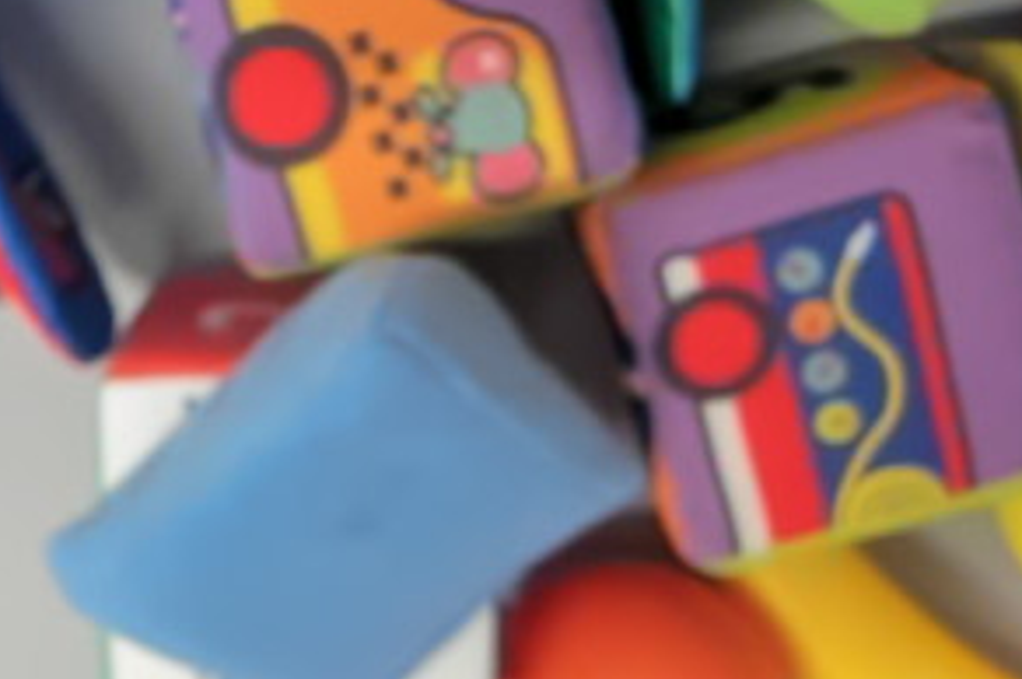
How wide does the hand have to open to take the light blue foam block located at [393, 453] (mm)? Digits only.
81
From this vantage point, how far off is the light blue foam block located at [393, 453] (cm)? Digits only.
28.2
